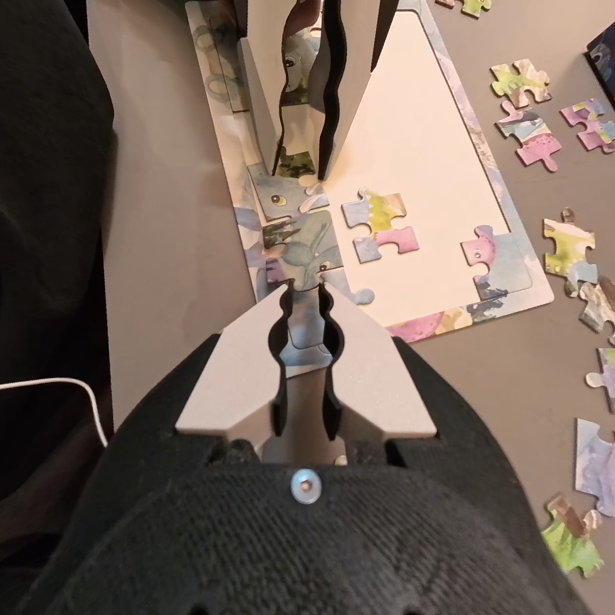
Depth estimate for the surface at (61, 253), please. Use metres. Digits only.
0.137
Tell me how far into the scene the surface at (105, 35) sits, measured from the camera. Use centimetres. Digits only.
19.1
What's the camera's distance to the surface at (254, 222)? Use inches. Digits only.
7.0
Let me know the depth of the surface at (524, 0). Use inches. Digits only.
10.3
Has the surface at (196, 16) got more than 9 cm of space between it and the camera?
Yes
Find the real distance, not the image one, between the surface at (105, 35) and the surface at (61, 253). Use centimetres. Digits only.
18.3
